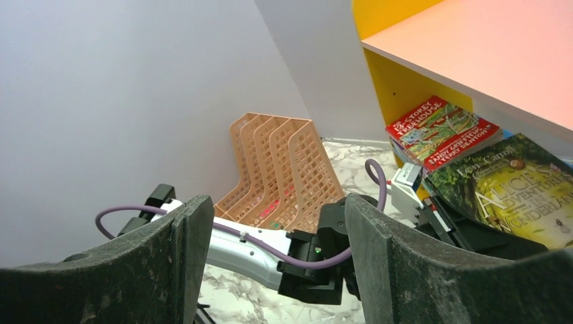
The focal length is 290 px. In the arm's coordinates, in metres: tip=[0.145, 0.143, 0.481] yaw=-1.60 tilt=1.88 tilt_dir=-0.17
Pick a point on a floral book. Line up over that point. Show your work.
Floral book: pixel (506, 185)
Going straight down, the gripper lands at: (323, 279)
Error right in the picture ≈ 0.230 m
Error up in the picture ≈ 0.220 m
Picture right, in the arm's axes = (cos(yaw), sin(yaw)) = (cos(-1.60), sin(-1.60)) = (-0.029, -1.000)
Picture up, in the arm's axes = (-sin(yaw), cos(yaw)) = (1.000, -0.029)
Move = error right × picture right + error up × picture up = 0.230 × (-0.029, -1.000) + 0.220 × (1.000, -0.029) = (0.213, -0.236) m
Target = tip + move = (0.145, 0.143) + (0.213, -0.236) = (0.358, -0.093) m
Distance to move = √(0.213² + (-0.236)²) = 0.318 m
Lined up before the move (within 0.02 m)? 0.318 ≥ 0.02, so no
